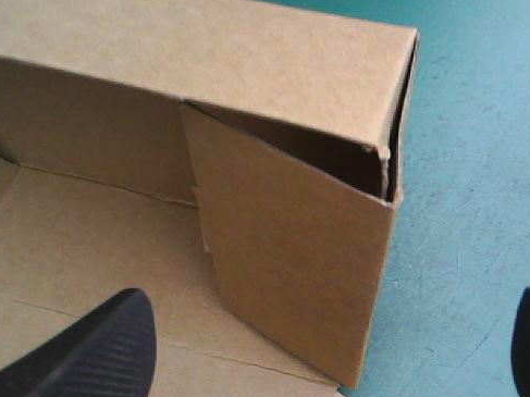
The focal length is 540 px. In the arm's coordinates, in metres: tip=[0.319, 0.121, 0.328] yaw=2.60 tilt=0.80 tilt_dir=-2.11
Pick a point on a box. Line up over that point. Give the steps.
Box: pixel (251, 188)
Spot straight below the gripper: (323, 396)
Error right in the picture: about -0.032 m
Error up in the picture: about 0.071 m
Picture right, in the arm's axes = (cos(yaw), sin(yaw)) = (cos(2.60), sin(2.60)) = (-0.857, 0.516)
Picture up, in the arm's axes = (-sin(yaw), cos(yaw)) = (-0.516, -0.857)
Move = error right * picture right + error up * picture up = -0.032 * (-0.857, 0.516) + 0.071 * (-0.516, -0.857) = (-0.009, -0.077) m
Target = tip + move = (0.319, 0.121) + (-0.009, -0.077) = (0.310, 0.044) m
Length of the move = sqrt((-0.009)^2 + (-0.077)^2) = 0.078 m
Already lined up (within 0.02 m)? 0.078 >= 0.02, so no
